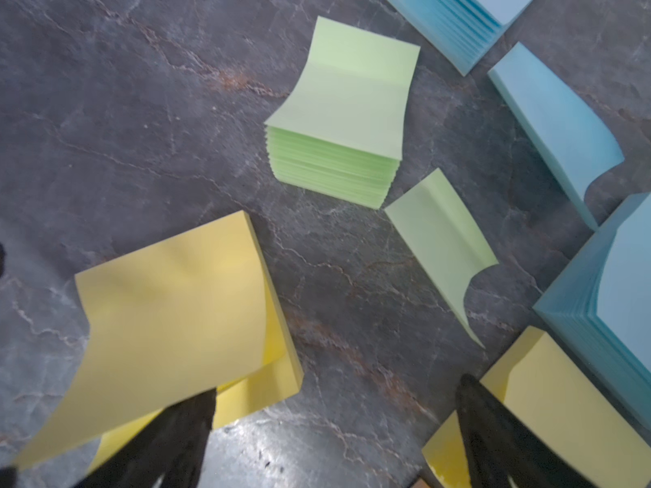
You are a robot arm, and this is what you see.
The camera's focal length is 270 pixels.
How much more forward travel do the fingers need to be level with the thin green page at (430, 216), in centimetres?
6.3 cm.

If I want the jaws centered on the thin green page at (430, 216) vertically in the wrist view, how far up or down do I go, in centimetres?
Up: 3.6 cm.

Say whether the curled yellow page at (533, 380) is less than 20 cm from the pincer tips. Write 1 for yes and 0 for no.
1

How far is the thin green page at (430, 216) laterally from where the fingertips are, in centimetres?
Right: 4.7 cm.

